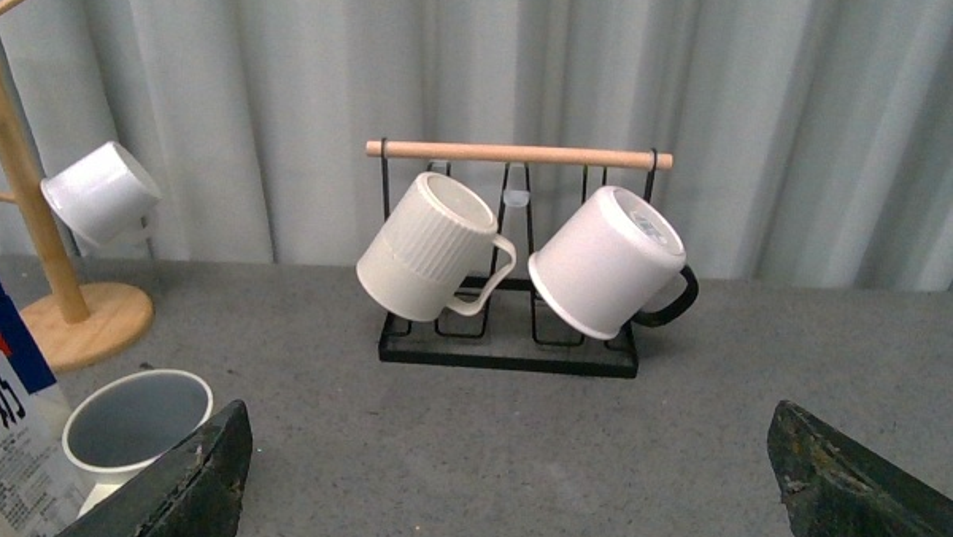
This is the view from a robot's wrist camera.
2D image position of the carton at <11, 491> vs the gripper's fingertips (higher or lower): lower
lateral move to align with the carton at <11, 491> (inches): left by 9.1
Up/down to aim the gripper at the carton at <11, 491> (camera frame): down
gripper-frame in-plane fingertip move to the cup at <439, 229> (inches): left by 0.6, down by 5.3
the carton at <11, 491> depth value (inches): 12.7
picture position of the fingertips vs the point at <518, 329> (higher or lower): lower
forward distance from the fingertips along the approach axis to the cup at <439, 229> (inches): 13.7
